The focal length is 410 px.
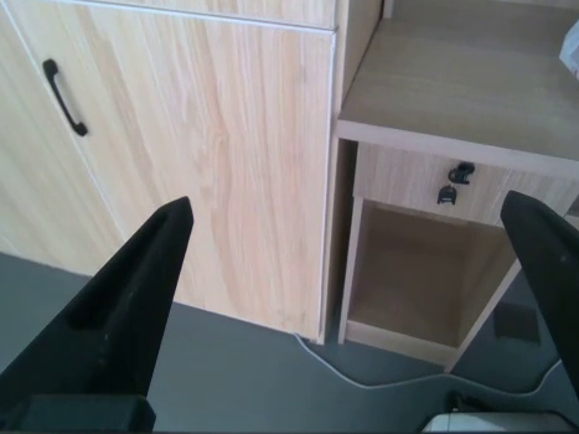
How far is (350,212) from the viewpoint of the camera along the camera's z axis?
0.786 metres

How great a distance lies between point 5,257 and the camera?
1.311 metres

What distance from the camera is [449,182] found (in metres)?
0.548

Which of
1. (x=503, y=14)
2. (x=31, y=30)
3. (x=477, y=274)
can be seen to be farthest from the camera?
(x=477, y=274)

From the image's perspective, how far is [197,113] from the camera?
592 millimetres

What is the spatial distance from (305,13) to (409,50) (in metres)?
0.269

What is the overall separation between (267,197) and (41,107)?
1.333 feet

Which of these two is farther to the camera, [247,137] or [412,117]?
[247,137]

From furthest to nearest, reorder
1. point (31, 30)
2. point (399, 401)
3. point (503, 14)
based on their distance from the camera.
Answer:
point (399, 401) > point (503, 14) > point (31, 30)

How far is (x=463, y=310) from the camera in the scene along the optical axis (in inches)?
36.91

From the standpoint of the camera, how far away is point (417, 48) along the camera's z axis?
0.645 m

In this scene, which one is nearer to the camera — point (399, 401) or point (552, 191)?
point (552, 191)

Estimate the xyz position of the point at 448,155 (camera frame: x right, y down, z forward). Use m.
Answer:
(0.201, -0.077, 0.507)

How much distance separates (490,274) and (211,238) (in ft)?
1.814

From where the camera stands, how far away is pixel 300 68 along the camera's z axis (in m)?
0.491

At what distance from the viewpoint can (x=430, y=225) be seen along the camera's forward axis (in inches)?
44.30

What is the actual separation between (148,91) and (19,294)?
3.162 ft

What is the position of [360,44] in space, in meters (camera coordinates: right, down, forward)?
(0.100, -0.244, 0.574)

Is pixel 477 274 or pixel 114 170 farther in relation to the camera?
pixel 477 274

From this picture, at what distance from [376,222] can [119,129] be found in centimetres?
71.8

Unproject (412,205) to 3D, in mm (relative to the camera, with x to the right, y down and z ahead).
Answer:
(185, -16, 603)

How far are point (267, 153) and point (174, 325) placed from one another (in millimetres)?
706

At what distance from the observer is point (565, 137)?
493 millimetres
